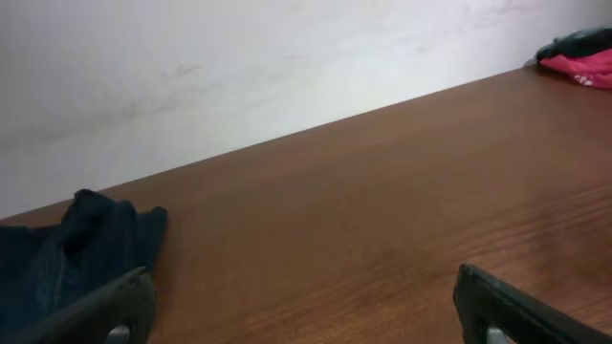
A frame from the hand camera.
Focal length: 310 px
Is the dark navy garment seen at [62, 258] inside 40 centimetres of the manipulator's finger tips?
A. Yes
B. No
A. Yes
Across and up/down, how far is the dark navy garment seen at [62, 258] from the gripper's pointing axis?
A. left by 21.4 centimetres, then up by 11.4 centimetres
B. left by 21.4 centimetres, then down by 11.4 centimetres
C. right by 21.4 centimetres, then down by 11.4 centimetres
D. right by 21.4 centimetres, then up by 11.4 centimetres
B. left by 21.4 centimetres, then down by 11.4 centimetres
